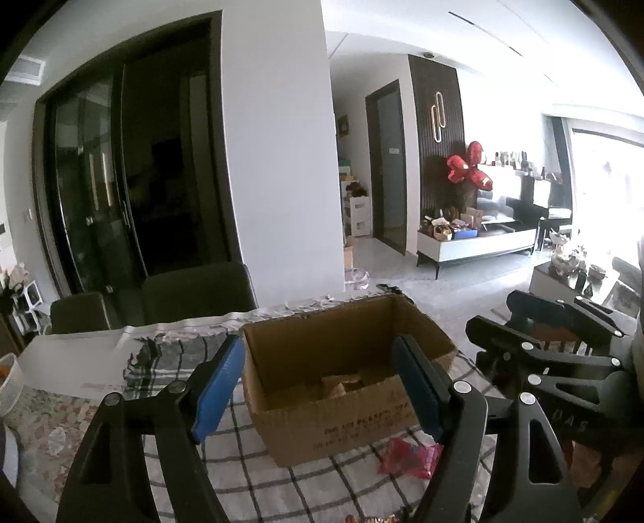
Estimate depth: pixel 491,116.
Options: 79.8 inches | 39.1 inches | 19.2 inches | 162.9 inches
79.8 inches
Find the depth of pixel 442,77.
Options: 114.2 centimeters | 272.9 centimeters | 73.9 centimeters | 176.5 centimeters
176.5 centimeters
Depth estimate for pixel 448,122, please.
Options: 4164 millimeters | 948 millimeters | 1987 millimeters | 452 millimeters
1987 millimeters
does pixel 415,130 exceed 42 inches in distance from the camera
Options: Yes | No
Yes
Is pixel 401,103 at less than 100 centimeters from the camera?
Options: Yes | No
No
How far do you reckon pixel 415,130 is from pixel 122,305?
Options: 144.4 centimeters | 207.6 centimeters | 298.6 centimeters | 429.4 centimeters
298.6 centimeters
